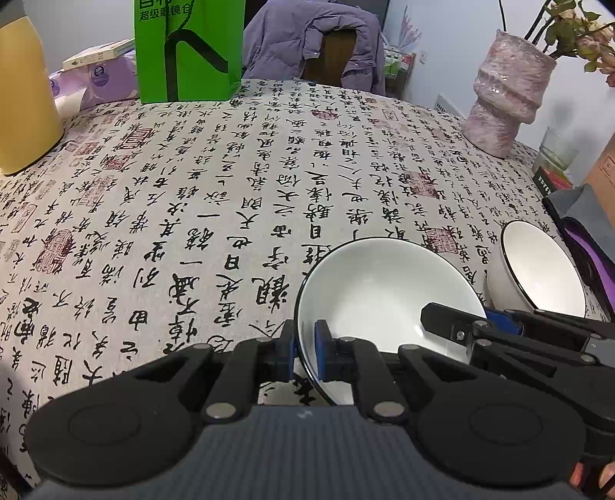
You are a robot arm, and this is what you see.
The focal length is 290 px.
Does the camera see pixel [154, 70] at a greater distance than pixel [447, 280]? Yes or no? Yes.
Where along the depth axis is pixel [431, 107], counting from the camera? Looks like 137.6 centimeters.
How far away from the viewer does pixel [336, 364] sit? It's about 9.5 centimeters away.
